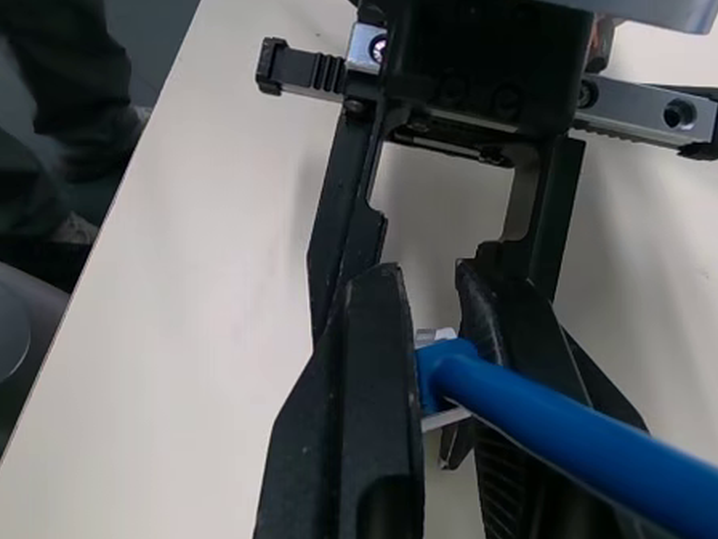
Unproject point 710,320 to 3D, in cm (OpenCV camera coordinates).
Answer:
(9.4, 1.4, 16.9)

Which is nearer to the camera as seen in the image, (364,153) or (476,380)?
(476,380)

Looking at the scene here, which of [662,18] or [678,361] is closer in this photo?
[662,18]

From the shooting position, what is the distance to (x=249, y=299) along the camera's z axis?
0.173 meters

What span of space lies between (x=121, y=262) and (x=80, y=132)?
0.819 metres

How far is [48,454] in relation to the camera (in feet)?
0.504

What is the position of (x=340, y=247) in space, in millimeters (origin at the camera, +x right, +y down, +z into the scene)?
(-4, -4, 124)

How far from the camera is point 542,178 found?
0.122 m

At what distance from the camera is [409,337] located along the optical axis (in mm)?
73

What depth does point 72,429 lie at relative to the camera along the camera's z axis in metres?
0.157

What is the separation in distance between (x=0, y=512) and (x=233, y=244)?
0.084 m

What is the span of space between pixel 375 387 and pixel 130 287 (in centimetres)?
12.7

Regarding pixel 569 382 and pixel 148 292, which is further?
pixel 148 292

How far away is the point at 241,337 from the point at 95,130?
847 millimetres

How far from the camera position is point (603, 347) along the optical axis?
16.5 centimetres

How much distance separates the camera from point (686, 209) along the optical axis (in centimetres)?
18.8

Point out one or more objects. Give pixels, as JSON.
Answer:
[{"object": "blue cable", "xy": [616, 466]}]

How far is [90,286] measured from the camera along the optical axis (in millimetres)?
176
